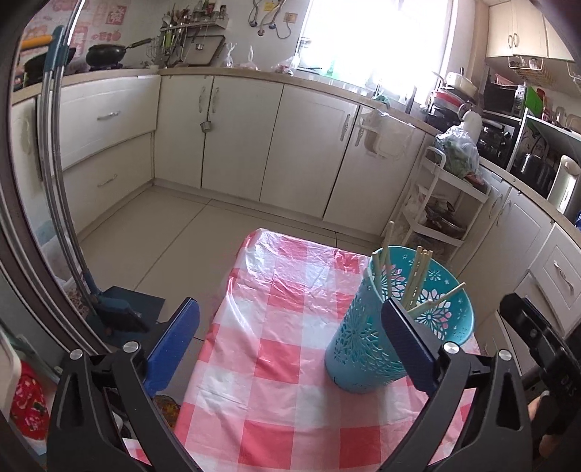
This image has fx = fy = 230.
Depth estimate for the teal perforated holder near x=368, y=346, please. Reply in plain English.
=> The distance from the camera to the teal perforated holder near x=368, y=346 comes out to 17.9 centimeters.
I'm trying to figure out if the red-and-white checked plastic cloth near x=276, y=350 or the point at x=359, y=315 is closer to the camera. Which? Reply in plain English.
=> Between the red-and-white checked plastic cloth near x=276, y=350 and the point at x=359, y=315, the one more in the foreground is the point at x=359, y=315.
Which of the point at x=284, y=229 and the point at x=326, y=402 is the camera farther from? Reply in plain English.
=> Between the point at x=284, y=229 and the point at x=326, y=402, the one lying at greater depth is the point at x=284, y=229.
What's the z-distance of the point at x=188, y=145 from the camera? Reply in plain English.
=> From the lens, the point at x=188, y=145 is about 111.0 centimeters away.
Can you tell how far the point at x=209, y=222 is from the camera? Reply in plain English.
=> The depth at the point at x=209, y=222 is 114.8 centimeters.
